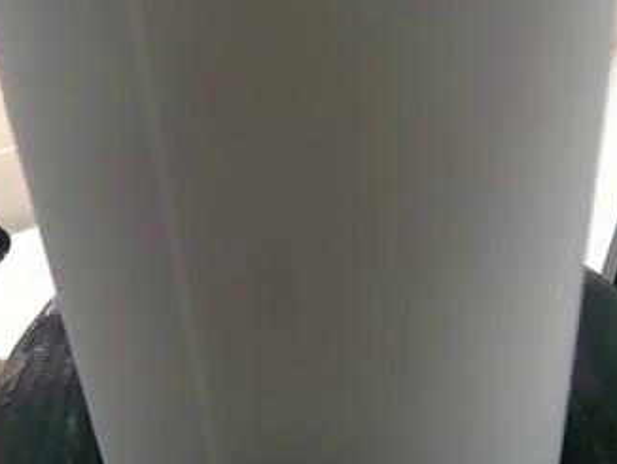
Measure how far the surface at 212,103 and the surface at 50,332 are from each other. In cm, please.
~2.9 cm
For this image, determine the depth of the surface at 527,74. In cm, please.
~5.7 cm
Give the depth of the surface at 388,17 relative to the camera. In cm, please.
~5.4 cm
